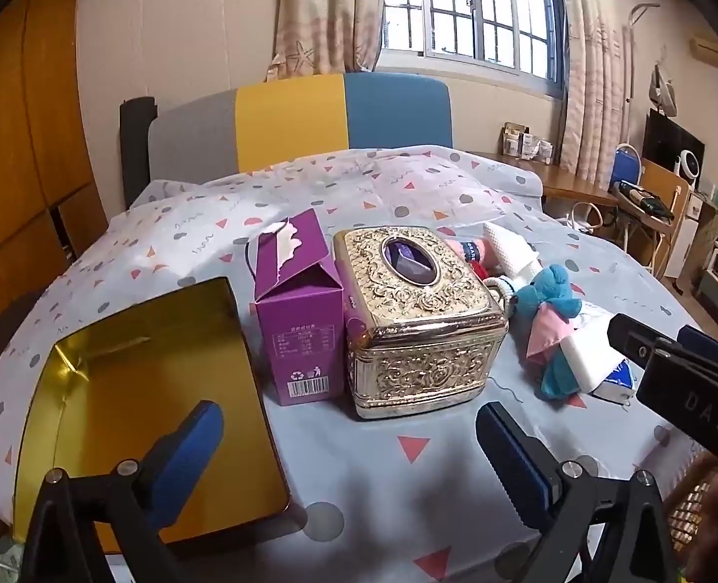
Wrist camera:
Operator: Give me the range from the camera to the spot at pixel (x=516, y=83). Tell me briefly.
Robot: About 113.1cm.
Operator: Give me the range from the camera to the patterned tablecloth @ (x=416, y=522). Tell me briefly.
Robot: About 16.9cm.
Operator: Give me the range from the camera to the spot at pixel (x=180, y=404). Tell me briefly.
Robot: About 24.7cm.
